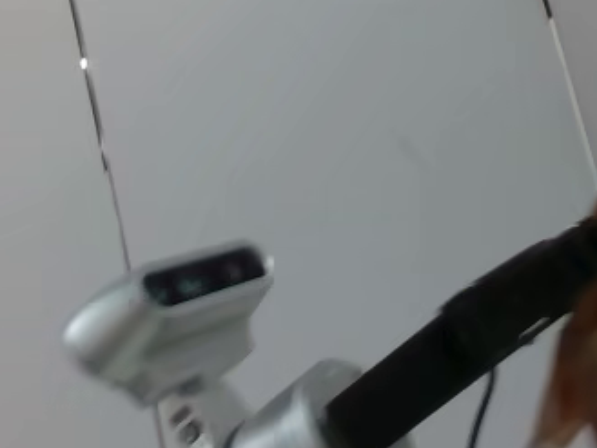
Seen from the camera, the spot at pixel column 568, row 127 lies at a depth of 936 millimeters.
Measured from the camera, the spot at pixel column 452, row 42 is 933 millimeters away.
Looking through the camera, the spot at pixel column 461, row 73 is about 928 millimeters away.
